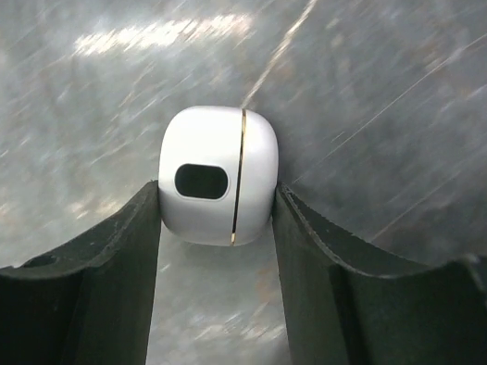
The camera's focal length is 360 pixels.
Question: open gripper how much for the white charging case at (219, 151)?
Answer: 4.3 cm

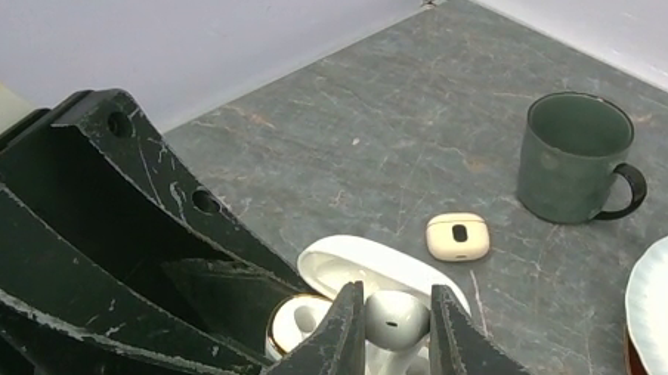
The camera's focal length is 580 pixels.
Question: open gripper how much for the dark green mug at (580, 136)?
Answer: 8.7 cm

